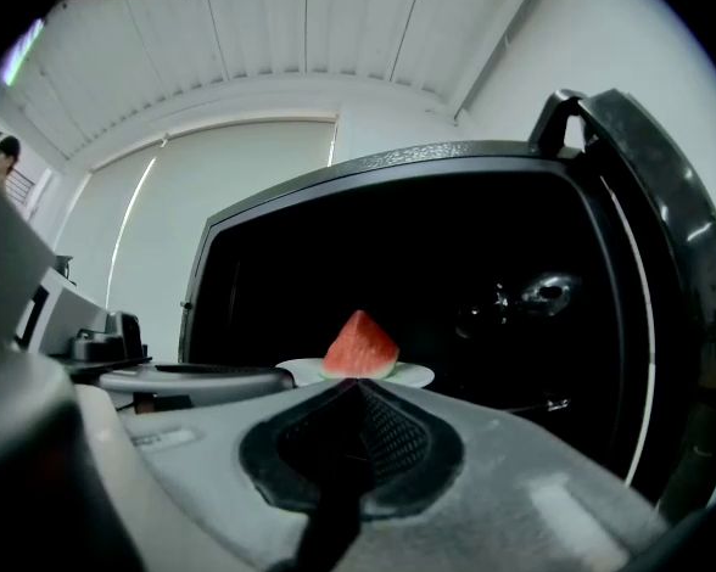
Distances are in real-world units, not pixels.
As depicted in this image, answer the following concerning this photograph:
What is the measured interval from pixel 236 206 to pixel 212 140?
180.4cm

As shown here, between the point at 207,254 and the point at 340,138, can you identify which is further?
the point at 340,138

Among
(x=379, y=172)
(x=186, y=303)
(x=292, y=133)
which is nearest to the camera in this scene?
(x=379, y=172)

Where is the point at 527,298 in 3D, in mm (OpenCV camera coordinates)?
(126, 10, 108)

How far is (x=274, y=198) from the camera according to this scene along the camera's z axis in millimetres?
144

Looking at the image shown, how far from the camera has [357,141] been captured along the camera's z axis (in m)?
0.952

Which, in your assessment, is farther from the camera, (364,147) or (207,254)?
(364,147)

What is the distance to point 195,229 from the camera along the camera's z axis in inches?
34.68

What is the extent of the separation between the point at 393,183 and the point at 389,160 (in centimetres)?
2.2

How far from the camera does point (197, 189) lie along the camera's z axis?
0.939m

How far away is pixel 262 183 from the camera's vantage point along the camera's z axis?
100.7 cm

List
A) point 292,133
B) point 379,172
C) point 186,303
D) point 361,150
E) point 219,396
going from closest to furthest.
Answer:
point 219,396 < point 379,172 < point 186,303 < point 361,150 < point 292,133

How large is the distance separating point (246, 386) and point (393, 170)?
154 mm

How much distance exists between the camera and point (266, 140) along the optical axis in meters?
1.097

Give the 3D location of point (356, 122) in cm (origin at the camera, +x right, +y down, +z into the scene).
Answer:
(-1.2, -112.0, 101.2)

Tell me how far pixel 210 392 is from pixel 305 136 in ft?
5.406

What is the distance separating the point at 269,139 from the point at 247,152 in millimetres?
204

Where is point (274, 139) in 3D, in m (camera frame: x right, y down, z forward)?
(-0.635, -1.118, 1.110)

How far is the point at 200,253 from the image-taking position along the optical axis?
6.53 inches

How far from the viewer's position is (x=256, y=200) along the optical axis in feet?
0.504

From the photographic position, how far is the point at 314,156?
1114 mm

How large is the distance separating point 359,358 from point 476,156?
0.582 feet

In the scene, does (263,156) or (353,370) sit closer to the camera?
(353,370)
